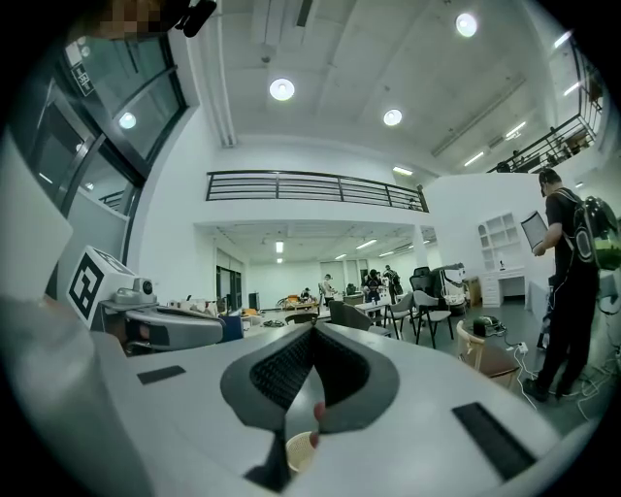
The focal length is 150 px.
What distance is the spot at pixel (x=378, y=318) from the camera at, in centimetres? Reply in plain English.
From where the picture was taken, the spot at pixel (x=378, y=318) is about 316.6 cm away.

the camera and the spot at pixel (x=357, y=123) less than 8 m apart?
yes

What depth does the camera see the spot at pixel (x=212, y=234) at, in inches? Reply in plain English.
Relative to the camera, the spot at pixel (x=212, y=234) sits at a depth of 135.6 in.

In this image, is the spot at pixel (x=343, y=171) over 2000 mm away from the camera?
yes

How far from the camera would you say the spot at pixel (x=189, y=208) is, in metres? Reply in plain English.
Seen from the camera, the spot at pixel (x=189, y=208) lies at a depth of 2.344 m.

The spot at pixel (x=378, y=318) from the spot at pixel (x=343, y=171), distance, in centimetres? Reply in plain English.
The actual distance between the spot at pixel (x=378, y=318) and the spot at pixel (x=343, y=171) is close to 418.0 cm.

